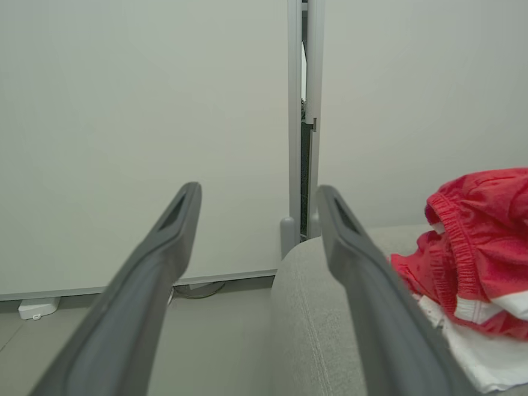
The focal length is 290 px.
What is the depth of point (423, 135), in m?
0.744
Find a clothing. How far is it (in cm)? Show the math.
Position in the image: (516, 246)
Edge pixels: (505, 169), (505, 335)
Span in the image = 335 − 169 = 166 px
Physical span ≈ 14.2 cm
Distance = focal length × physical span / span in the image = 290 × 14.2 / 166 = 24.8 cm
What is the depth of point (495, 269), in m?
0.237
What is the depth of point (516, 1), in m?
0.645
